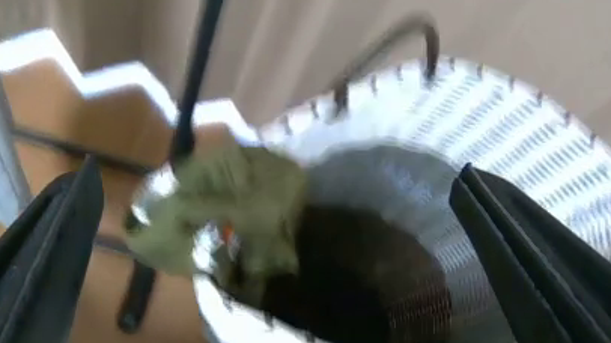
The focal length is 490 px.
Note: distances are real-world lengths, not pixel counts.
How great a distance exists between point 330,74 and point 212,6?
372 millimetres

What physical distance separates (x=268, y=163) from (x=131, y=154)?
0.55 meters

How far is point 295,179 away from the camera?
1.396 ft

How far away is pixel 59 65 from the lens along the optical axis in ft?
2.92

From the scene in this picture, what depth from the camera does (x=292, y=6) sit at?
81.8 cm

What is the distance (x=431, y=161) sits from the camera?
0.74 m

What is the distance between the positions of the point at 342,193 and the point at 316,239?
12.6cm

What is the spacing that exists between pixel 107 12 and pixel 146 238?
0.61m

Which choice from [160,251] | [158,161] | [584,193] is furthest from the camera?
[158,161]

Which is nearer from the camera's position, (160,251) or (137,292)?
(160,251)

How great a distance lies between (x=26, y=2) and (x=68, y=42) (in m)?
0.10

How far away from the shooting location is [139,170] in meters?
0.85

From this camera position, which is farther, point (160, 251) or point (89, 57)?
point (89, 57)

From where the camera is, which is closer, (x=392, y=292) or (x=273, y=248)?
(x=273, y=248)

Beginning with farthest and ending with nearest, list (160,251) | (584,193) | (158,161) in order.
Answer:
(158,161) → (584,193) → (160,251)

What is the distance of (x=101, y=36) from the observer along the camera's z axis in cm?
87.2

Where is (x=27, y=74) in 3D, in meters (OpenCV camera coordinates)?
(-0.514, -0.182, 0.857)

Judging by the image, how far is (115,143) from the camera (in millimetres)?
863

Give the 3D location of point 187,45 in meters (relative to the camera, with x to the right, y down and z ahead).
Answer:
(-0.218, -0.231, 0.891)

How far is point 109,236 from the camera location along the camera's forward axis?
766 mm

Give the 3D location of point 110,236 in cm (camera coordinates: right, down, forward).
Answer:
(-32.1, 10.8, 76.7)

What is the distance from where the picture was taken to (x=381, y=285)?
0.90 m

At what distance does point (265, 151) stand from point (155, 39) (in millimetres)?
578
